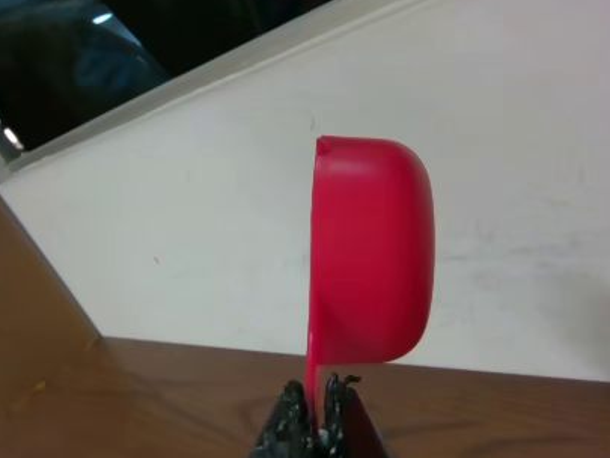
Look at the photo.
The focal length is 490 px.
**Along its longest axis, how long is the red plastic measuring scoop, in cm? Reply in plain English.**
It measures roughly 4.6 centimetres.

